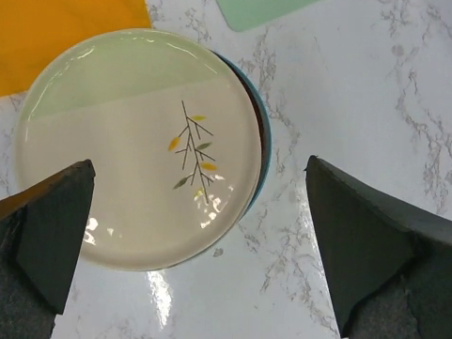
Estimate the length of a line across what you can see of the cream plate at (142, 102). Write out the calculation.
Real size: about 20.9 cm
Opposite edges: (59, 57), (224, 233)
Apparent size = sqrt((224 - 59)^2 + (233 - 57)^2) = 241 px
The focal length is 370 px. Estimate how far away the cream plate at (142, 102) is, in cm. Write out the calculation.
Distance = focal length * real size / apparent size = 370 * 20.9 / 241 = 32.1 cm
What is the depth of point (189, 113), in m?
0.335
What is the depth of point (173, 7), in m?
0.405
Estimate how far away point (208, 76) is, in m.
0.344
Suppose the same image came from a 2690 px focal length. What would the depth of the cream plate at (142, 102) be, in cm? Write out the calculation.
Distance = focal length * real size / apparent size = 2690 * 20.9 / 241 = 233.3 cm
